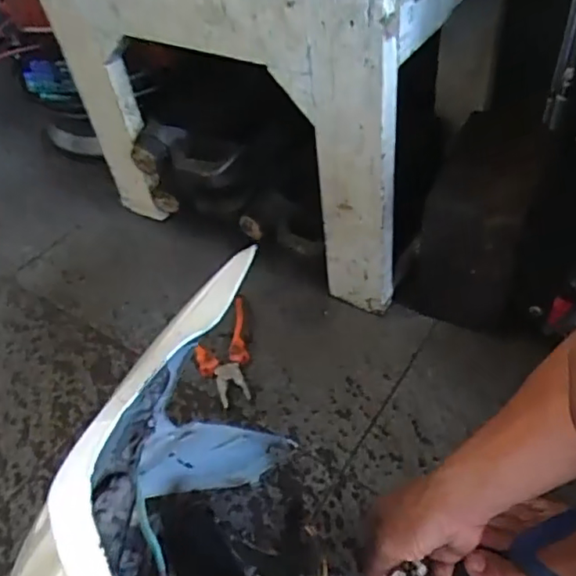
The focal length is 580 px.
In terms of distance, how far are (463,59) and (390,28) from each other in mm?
369

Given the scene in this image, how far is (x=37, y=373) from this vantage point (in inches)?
30.35

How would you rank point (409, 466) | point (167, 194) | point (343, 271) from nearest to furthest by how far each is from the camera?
point (409, 466), point (343, 271), point (167, 194)

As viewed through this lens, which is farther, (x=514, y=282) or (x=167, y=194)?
(x=167, y=194)

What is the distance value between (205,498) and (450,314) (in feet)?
1.170

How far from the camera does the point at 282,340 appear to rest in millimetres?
765

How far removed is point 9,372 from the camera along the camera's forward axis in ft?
2.560

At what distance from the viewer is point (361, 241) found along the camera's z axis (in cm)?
68.8

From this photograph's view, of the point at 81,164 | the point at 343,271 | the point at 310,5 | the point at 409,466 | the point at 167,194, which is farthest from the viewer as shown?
the point at 81,164

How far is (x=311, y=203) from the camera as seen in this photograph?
2.549 feet

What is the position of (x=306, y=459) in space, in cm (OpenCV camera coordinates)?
(2.1, 18.9, 65.3)

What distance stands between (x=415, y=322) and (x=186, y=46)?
1.436 feet

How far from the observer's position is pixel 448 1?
0.586 m

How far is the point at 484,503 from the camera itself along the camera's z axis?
0.459 meters

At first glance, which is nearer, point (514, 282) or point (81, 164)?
point (514, 282)

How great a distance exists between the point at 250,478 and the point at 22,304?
0.454 metres

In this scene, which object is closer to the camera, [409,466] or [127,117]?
[409,466]

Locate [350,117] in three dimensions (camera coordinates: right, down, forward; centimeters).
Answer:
(6.3, -17.3, 58.4)

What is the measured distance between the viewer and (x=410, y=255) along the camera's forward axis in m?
0.789

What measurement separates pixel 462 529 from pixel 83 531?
33.5 cm

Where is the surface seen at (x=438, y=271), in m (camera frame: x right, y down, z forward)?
(0.176, -0.019, 0.673)

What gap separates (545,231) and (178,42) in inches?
18.21

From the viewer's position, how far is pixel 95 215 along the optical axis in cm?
96.6
